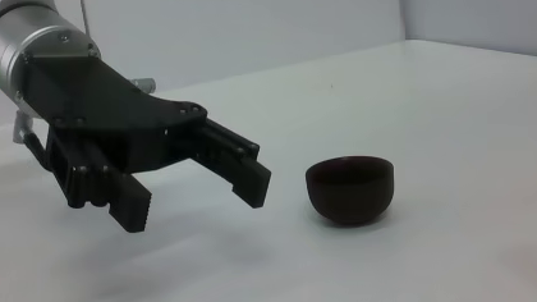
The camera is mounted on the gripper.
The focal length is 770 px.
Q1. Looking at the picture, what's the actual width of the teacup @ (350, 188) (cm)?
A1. around 4.9 cm

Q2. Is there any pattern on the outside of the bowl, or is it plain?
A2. Plain and dark

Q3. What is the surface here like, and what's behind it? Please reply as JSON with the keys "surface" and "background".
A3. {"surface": "smooth, plain white", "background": "pale grey walls or panels"}

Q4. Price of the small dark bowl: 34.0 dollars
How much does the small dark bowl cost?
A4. The small dark bowl costs 34.0 dollars.

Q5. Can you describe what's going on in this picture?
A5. A black two-fingered gripper on a silvery robot arm reaches in from the left over a white surface. A small, dark, rounded bowl or cup sits by itself to the right of the gripper. Pale grey walls or panels rise behind the surface.

